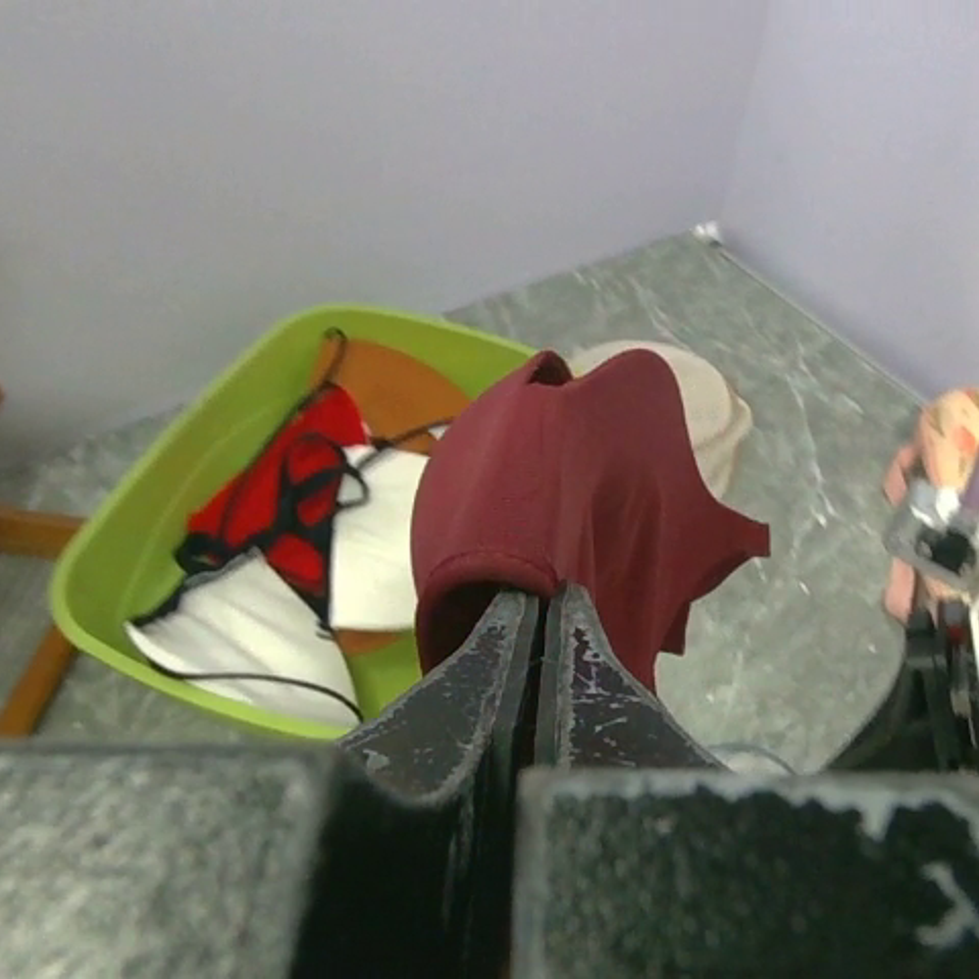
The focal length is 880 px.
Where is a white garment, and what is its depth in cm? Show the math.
Pixel: (372, 590)
Edges: (369, 631), (383, 450)
Apparent size = √((383 - 369)² + (631 - 450)²) = 182 px
Actual size ≈ 12.1 cm
Distance from the camera = focal length × actual size / apparent size = 880 × 12.1 / 182 = 58.5 cm
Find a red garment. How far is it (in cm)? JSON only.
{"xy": [563, 498], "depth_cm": 14.5}
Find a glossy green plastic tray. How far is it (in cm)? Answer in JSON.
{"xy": [113, 580], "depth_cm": 55.5}
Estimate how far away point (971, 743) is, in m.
0.360
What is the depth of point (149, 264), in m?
0.643
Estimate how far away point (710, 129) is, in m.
0.923
